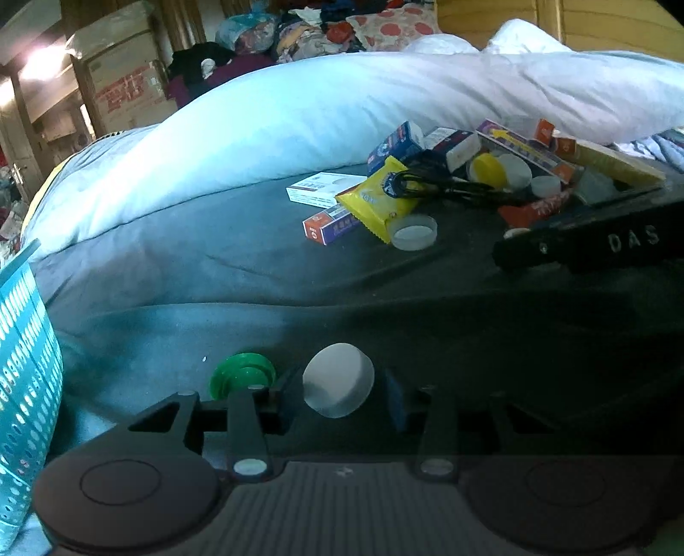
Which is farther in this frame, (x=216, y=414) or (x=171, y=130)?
(x=171, y=130)

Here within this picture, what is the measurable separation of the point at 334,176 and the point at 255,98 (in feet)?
0.710

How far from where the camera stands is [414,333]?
0.181m

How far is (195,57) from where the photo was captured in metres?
1.148

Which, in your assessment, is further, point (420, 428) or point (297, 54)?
point (297, 54)

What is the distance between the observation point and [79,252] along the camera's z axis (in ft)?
1.519

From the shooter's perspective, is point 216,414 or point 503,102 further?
point 503,102

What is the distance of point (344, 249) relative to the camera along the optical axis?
0.268 meters

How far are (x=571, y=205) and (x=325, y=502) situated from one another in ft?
0.877

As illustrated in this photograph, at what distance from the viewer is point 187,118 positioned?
0.437m

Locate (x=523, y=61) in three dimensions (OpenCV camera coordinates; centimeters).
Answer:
(32.8, -44.2, 40.8)

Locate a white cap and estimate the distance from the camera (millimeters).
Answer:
(337,380), 147 millimeters

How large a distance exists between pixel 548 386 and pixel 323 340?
0.130 m

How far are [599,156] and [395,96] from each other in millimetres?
297

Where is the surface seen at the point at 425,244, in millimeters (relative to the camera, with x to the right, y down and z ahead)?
(61, -42, 246)

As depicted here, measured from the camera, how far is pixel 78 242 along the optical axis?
20.22 inches

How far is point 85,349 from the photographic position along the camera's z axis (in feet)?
0.730

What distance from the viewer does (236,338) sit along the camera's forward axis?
8.07 inches
